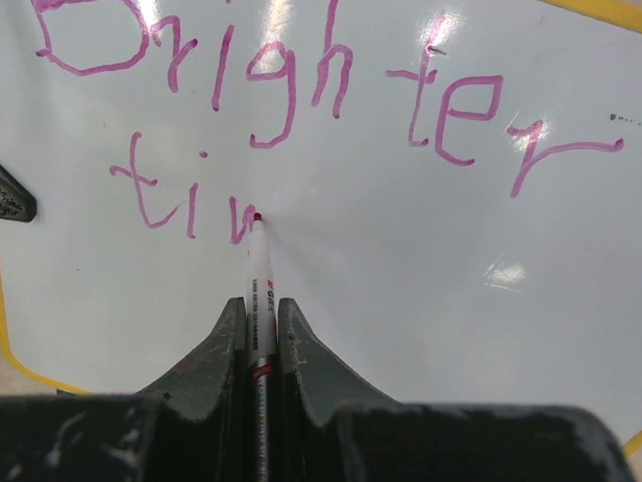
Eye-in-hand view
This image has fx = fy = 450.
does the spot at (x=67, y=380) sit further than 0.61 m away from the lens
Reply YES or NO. NO
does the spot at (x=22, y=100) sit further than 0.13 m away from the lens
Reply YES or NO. YES
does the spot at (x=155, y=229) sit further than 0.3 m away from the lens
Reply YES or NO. NO
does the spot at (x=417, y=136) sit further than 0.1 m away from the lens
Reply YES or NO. YES
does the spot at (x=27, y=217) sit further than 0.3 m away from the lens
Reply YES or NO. NO
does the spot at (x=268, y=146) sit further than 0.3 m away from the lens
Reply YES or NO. NO
